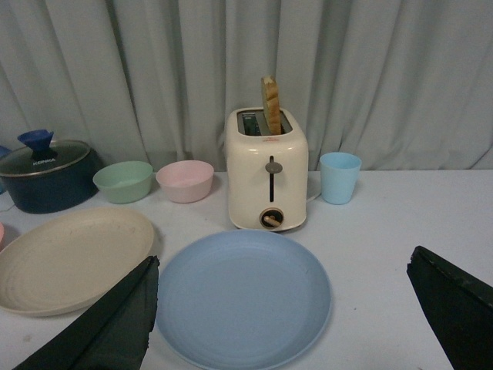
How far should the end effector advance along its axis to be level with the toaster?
33.5 centimeters
